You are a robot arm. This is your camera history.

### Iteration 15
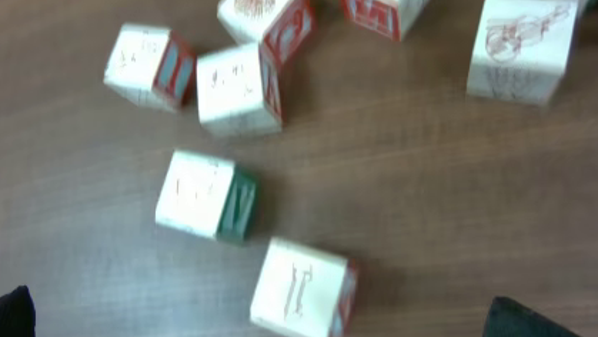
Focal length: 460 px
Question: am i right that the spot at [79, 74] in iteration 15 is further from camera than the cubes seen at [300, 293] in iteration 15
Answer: Yes


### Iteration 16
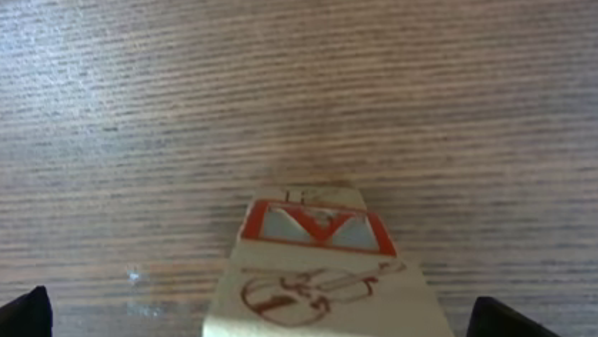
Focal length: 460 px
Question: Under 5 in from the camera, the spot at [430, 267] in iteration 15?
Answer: No

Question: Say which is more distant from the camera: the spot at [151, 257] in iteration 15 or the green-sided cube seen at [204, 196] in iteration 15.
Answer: The spot at [151, 257] in iteration 15

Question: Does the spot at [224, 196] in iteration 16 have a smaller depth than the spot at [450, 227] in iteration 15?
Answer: Yes

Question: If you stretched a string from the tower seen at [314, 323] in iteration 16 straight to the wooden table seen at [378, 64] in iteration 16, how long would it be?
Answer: 3.7 in

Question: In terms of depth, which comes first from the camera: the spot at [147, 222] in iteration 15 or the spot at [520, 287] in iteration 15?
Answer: The spot at [520, 287] in iteration 15

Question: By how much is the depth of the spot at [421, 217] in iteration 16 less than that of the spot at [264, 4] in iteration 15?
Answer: 2.4 in

